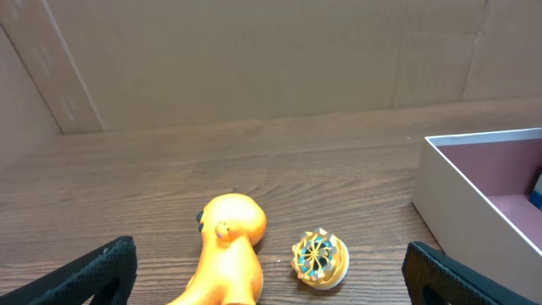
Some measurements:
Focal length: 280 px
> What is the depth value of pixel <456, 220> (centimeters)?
roughly 24.8 cm
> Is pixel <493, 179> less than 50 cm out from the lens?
yes
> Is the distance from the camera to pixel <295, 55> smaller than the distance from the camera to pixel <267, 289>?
no
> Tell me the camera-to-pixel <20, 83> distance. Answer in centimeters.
roughly 57.4 cm
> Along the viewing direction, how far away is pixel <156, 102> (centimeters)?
roughly 60.1 cm
